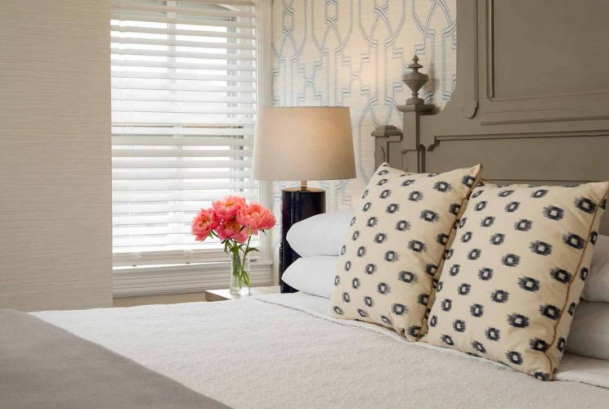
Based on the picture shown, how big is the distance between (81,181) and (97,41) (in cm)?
60

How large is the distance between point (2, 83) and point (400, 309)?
81.2 inches

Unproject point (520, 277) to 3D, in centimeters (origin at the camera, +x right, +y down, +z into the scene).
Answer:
(47, 16, 175)

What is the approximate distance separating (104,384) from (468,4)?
5.99 feet

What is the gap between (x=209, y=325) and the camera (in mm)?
2199

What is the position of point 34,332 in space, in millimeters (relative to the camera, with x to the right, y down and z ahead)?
(-665, 316, 1970)

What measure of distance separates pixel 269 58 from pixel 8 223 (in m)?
1.56

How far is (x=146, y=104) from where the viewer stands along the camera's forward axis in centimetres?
389

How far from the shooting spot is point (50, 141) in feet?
11.0

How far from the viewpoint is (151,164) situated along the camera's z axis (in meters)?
3.88

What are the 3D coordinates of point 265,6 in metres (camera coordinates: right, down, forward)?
(-0.20, -1.01, 4.08)

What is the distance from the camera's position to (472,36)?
2.69 metres

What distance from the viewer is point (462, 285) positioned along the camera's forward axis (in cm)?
186

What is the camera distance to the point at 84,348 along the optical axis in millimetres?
1778

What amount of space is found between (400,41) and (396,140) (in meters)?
0.43

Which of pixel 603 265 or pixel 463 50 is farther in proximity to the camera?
pixel 463 50

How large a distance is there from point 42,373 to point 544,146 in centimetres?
158

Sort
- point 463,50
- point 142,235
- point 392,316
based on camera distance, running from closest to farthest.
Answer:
point 392,316, point 463,50, point 142,235

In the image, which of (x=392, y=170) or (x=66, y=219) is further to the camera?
(x=66, y=219)

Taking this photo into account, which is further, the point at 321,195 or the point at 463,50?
the point at 321,195

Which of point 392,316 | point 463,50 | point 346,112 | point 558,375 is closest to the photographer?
point 558,375

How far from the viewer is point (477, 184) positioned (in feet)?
7.02

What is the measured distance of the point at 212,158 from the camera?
4059 mm
